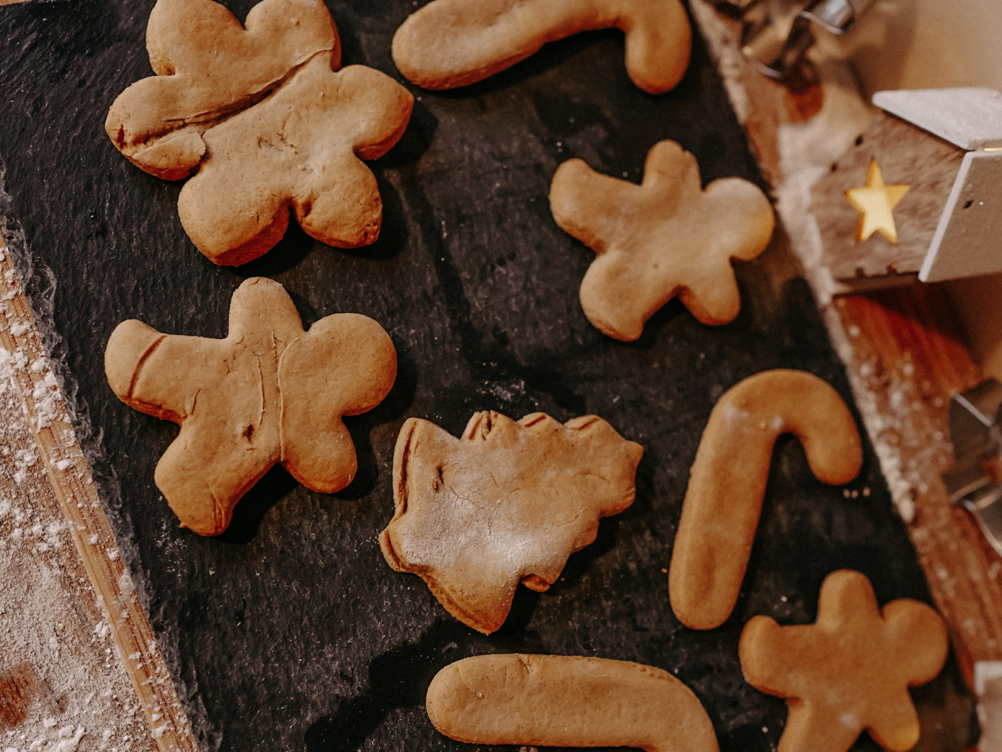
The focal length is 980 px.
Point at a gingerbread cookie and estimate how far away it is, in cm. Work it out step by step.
Position in the image: (253, 398)
Endpoints: (129, 405), (394, 362)
Size in the image = sqrt((394 - 129)^2 + (405 - 362)^2) = 268 px
Physical size ≈ 9.0 cm
Depth = focal length * physical size / size in the image = 980 * 9.0 / 268 = 32.9 cm
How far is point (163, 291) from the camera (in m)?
0.342
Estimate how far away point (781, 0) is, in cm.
40.1
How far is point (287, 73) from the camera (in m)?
0.348
